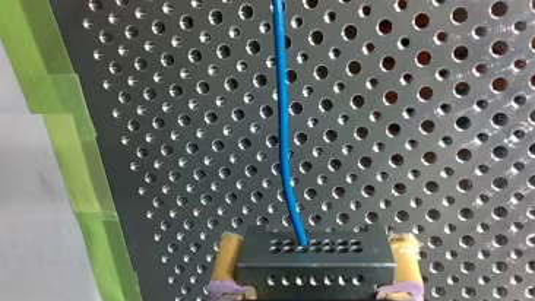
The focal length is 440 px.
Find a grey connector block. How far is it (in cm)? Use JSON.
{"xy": [336, 269], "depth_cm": 11.1}
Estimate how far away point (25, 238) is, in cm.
39.2
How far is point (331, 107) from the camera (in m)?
0.28
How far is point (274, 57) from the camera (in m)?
0.27
